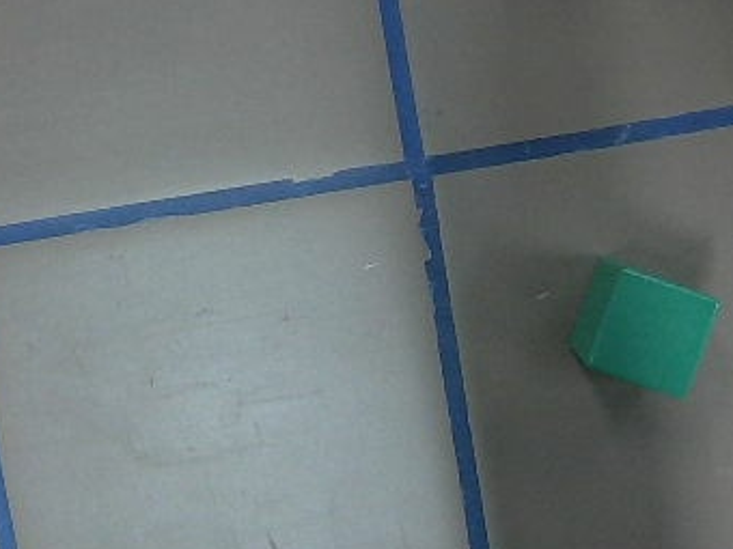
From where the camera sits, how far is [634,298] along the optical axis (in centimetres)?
45.1

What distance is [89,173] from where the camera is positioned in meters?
0.497

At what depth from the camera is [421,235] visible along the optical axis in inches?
19.64

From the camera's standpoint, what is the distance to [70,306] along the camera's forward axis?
1.661 ft

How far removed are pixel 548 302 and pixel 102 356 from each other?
0.743 ft

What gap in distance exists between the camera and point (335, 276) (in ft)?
1.648

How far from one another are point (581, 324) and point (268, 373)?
15.8cm

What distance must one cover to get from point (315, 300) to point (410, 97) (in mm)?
112

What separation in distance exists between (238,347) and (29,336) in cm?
10.5

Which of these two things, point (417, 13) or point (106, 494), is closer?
point (417, 13)

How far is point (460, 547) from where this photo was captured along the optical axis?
1.705 feet

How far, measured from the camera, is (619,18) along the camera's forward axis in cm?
48.4

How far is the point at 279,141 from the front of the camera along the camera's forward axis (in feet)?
1.620

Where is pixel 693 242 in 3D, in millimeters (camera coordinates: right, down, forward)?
(164, -16, 498)

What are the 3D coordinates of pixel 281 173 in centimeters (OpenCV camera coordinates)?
(-4.2, -5.0, 49.6)

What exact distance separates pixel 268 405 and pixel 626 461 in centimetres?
18.5

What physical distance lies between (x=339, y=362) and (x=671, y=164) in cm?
19.4

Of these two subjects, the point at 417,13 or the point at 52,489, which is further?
the point at 52,489

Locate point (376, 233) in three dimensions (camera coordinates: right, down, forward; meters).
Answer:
(0.005, -0.021, 0.499)

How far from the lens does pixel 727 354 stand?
0.505 metres

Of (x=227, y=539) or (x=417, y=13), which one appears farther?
(x=227, y=539)
